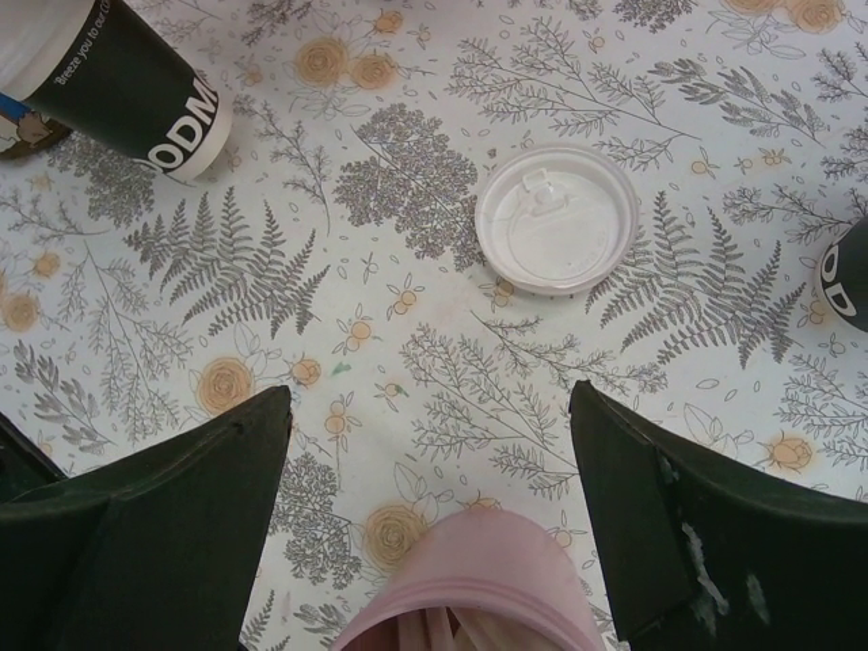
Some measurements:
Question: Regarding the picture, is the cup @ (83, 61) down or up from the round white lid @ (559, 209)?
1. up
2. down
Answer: 1

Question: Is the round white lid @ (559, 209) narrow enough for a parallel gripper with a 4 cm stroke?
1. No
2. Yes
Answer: 1

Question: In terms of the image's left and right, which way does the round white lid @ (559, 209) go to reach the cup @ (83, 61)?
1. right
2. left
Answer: 2

